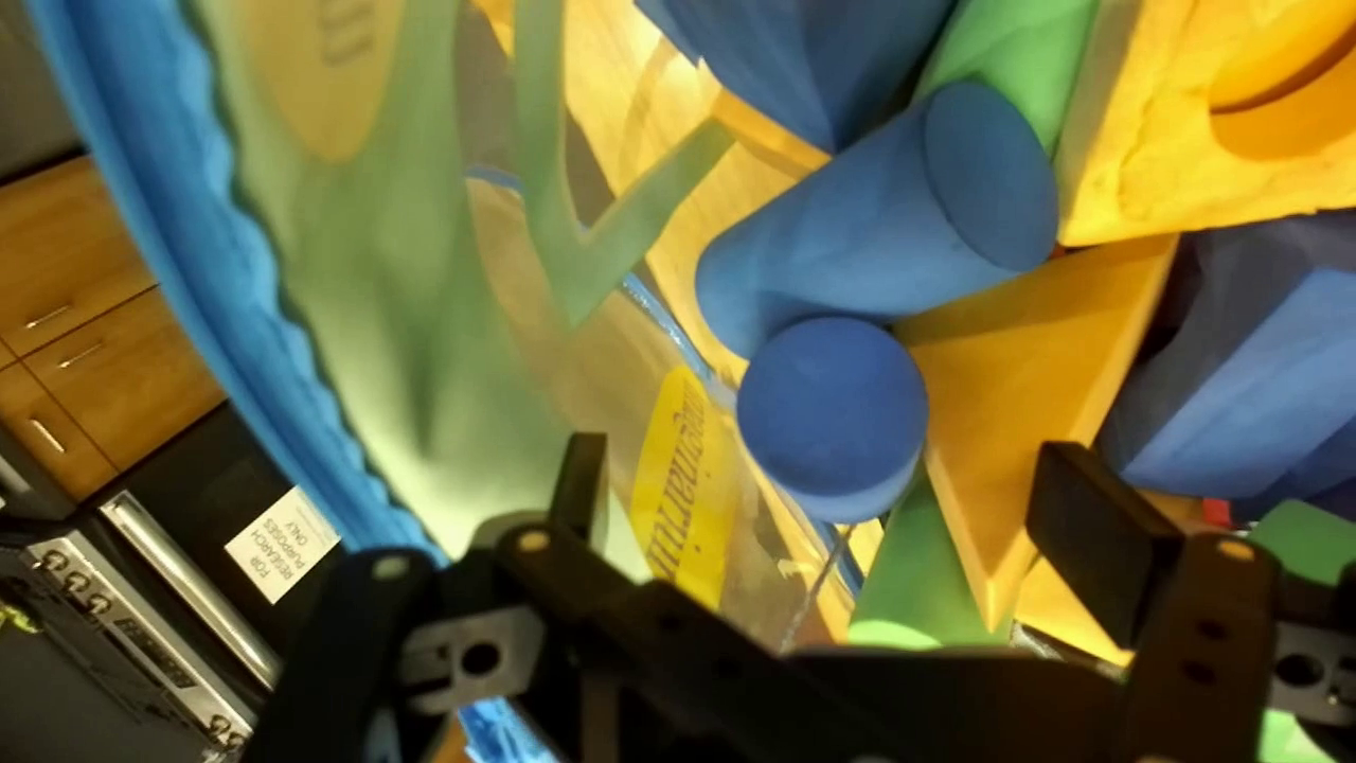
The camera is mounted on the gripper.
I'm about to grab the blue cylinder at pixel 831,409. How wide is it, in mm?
44 millimeters
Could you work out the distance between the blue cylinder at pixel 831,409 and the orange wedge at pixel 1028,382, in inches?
2.0 inches
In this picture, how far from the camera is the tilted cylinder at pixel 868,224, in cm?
15.4 centimeters
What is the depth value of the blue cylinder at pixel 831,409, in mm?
172 millimeters
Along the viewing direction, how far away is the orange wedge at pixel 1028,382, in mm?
185 millimeters
